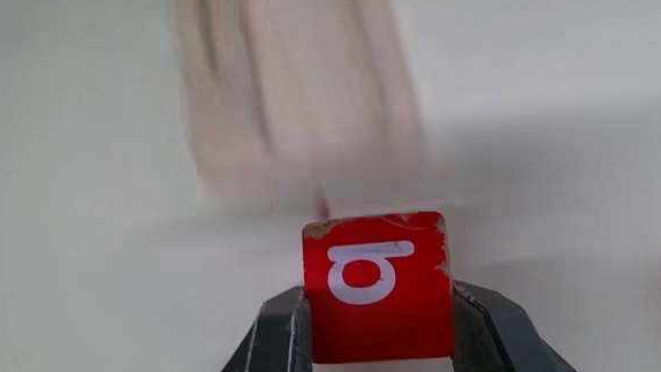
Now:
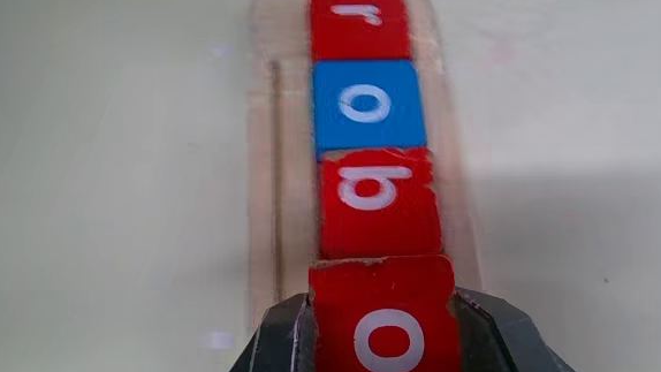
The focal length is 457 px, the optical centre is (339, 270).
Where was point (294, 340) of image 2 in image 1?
on the gripper
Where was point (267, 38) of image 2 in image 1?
out of view
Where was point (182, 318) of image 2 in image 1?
[122, 38]
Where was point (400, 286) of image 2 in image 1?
moved
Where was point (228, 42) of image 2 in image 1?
out of view
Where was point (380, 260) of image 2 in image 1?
moved
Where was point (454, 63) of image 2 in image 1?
out of view
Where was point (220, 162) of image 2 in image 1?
out of view
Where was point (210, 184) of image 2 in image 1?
out of view
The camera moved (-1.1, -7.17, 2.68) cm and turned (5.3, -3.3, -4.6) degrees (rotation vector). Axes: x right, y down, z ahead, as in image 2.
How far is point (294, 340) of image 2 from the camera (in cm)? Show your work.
Same point in image 1: it moves with the camera, so can't triangulate
Estimated depth ~ 7.6 cm
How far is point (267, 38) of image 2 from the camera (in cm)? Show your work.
Same point in image 1: out of view, so can't triangulate
Estimated depth ~ 13.9 cm
